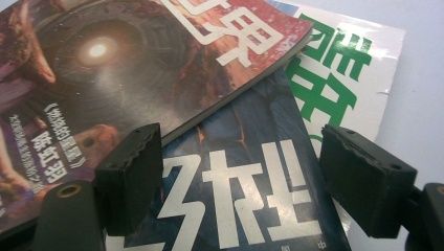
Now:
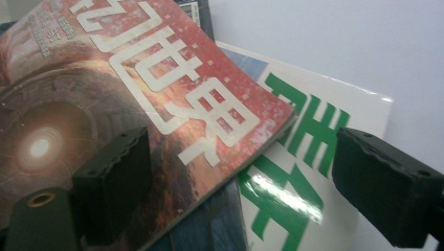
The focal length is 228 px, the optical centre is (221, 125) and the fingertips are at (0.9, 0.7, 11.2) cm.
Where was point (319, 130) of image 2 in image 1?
[348, 51]
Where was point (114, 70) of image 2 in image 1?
out of view
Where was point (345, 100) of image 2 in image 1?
[367, 32]
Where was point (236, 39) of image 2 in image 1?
out of view
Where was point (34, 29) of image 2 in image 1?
out of view
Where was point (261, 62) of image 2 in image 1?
[292, 6]
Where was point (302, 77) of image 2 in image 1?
[329, 17]
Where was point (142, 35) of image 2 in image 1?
out of view
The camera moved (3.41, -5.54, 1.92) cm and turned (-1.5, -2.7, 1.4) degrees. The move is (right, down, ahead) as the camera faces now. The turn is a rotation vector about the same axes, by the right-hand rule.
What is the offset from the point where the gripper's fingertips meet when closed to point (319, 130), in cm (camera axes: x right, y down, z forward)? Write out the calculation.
Match in image 1: (348, 51)
Lens distortion: small
With the camera's turn undone = (348, 51) rotated by (1.5, 2.7, -1.4) degrees = (362, 39)
Shift in y = 39 - 130 = -91 px
Pixels from centre = 39 - 125 = -86 px
Depth = (focal length * move down - pixels from centre * move ahead) / shift = (228 * (-5.54) - (-86) * 1.92) / (-91) = (-1263.12 - (-165.12)) / (-91) = -1098 / (-91) = 12.1 cm
Right of the camera = (x - centre x) * depth / focal length = (319 - 221) * 12.1 / 228 = 5.2 cm
Down from the camera = (y - centre y) * depth / focal length = (130 - 125) * 12.1 / 228 = 0.3 cm
Offset = (right, down, depth) - fingertips = (5.2, 0.3, 12.1) - (0.9, 0.7, 11.2) = (4.3, -0.4, 0.9) cm
Would closing now pinch that exact spot? maybe
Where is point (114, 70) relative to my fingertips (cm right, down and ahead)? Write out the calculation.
Match in image 1: out of view, so can't triangulate
Estimated depth: about 11.1 cm
Right of the camera = (x - centre x) * depth / focal length = (114 - 221) * 11.1 / 228 = -5.2 cm
Down from the camera = (y - centre y) * depth / focal length = (70 - 125) * 11.1 / 228 = -2.7 cm
Offset = (right, down, depth) - fingertips = (-5.2, -2.7, 11.1) - (0.9, 0.7, 11.2) = (-6.1, -3.4, -0.1) cm
Would closing now pinch that exact spot? no
